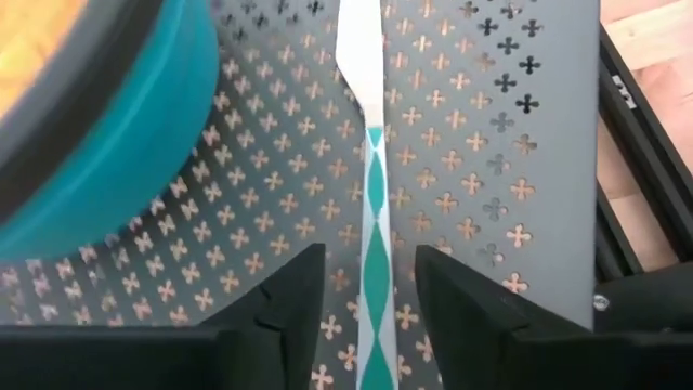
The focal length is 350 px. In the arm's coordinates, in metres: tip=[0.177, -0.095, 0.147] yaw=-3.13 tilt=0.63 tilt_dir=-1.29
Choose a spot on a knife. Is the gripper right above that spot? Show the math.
Knife: pixel (369, 217)
Going straight down, the gripper lands at: (381, 259)
Error right in the picture ≈ -0.004 m
Error up in the picture ≈ 0.015 m
Picture right, in the arm's axes = (cos(yaw), sin(yaw)) = (cos(-3.13), sin(-3.13)) = (-1.000, -0.012)
Picture up, in the arm's axes = (-sin(yaw), cos(yaw)) = (0.012, -1.000)
Move = error right · picture right + error up · picture up = -0.004 · (-1.000, -0.012) + 0.015 · (0.012, -1.000) = (0.004, -0.015) m
New position = tip + move = (0.177, -0.095) + (0.004, -0.015) = (0.181, -0.110) m
Distance to move = √(0.004² + (-0.015)²) = 0.016 m
Lined up (within 0.02 m)? 0.016 < 0.02, so yes
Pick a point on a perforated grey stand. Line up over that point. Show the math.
Perforated grey stand: pixel (475, 163)
Going straight down, the gripper lands at: (381, 259)
Error right in the picture ≈ 0.034 m
Error up in the picture ≈ 0.033 m
Picture right, in the arm's axes = (cos(yaw), sin(yaw)) = (cos(-3.13), sin(-3.13)) = (-1.000, -0.012)
Picture up, in the arm's axes = (-sin(yaw), cos(yaw)) = (0.012, -1.000)
Move = error right · picture right + error up · picture up = 0.034 · (-1.000, -0.012) + 0.033 · (0.012, -1.000) = (-0.034, -0.033) m
New position = tip + move = (0.177, -0.095) + (-0.034, -0.033) = (0.143, -0.128) m
Distance to move = √((-0.034)² + (-0.033)²) = 0.047 m
Lined up before the move (within 0.02 m)? 0.047 ≥ 0.02, so no
